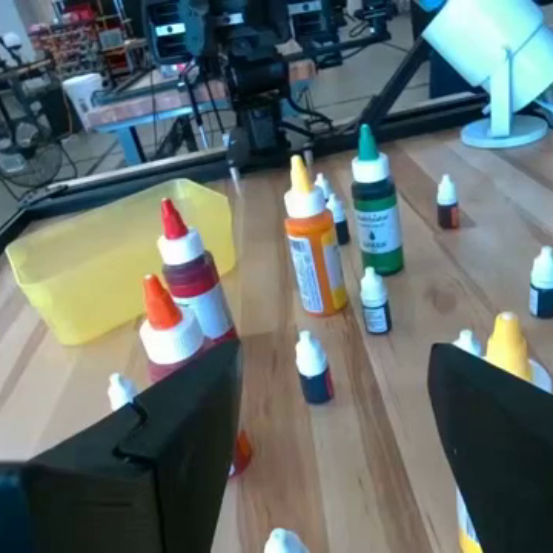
Which is nearer to the camera, would you say: the orange cap at (165, 315) or the taller red bottle at (192, 281)? Format: JSON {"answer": "orange cap"}
Give me the range from the camera to the orange bottle at (312, 232). Report lengths in metres. Format: JSON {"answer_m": 0.348}
the orange bottle at (312, 232) how wide
Report lengths in metres. Format: JSON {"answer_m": 0.034}
